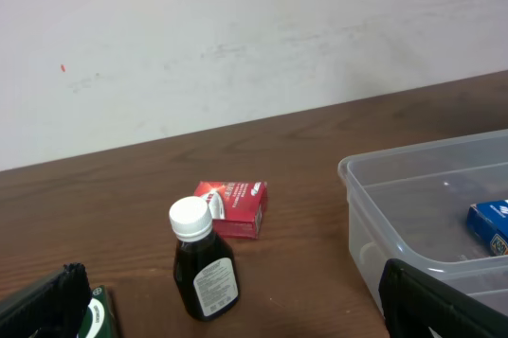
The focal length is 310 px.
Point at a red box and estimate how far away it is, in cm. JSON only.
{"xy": [236, 199], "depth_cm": 35.0}
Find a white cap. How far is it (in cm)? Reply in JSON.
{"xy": [190, 211], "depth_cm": 22.1}
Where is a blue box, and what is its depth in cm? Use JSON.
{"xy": [497, 218], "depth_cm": 26.7}
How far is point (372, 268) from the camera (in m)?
0.25
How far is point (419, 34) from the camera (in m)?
0.56
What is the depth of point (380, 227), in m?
0.21
